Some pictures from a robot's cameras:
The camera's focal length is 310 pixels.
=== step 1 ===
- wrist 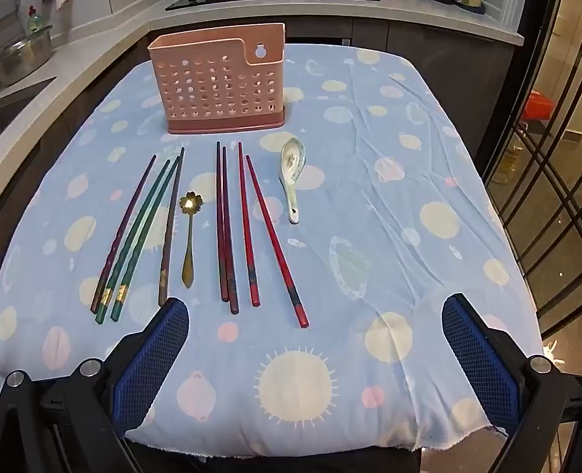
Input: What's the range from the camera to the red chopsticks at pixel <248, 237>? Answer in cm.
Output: about 32.8 cm
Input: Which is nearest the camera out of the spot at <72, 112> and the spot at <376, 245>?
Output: the spot at <376, 245>
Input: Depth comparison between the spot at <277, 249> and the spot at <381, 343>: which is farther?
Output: the spot at <277, 249>
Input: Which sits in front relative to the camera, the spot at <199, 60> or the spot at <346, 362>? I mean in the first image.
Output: the spot at <346, 362>
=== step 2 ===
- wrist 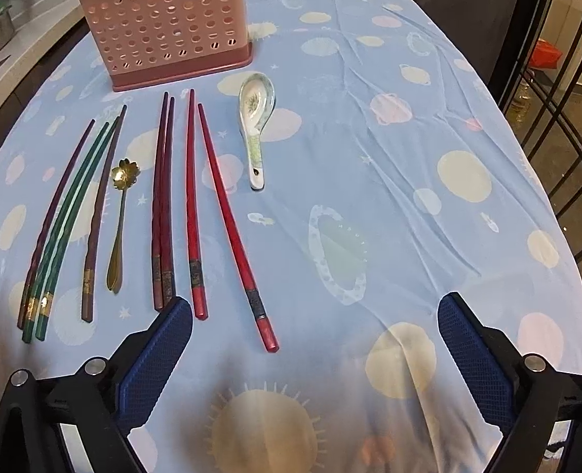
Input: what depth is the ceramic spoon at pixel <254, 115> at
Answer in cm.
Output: about 26.2 cm
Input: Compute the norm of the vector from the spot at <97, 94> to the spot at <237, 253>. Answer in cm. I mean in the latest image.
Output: about 31.7 cm
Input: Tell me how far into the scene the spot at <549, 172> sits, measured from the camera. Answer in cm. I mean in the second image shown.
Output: about 98.1 cm
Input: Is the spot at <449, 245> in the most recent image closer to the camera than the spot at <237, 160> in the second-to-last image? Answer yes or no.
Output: yes
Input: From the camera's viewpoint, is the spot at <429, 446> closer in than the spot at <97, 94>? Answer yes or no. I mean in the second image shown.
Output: yes
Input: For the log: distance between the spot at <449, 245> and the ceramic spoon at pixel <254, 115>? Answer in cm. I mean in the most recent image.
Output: about 19.3 cm
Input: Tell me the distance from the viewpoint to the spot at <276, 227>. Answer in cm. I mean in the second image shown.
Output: about 21.6 cm
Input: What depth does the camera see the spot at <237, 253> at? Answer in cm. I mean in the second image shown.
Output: about 20.5 cm
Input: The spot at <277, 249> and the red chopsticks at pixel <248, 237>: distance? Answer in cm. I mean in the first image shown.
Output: about 3.4 cm
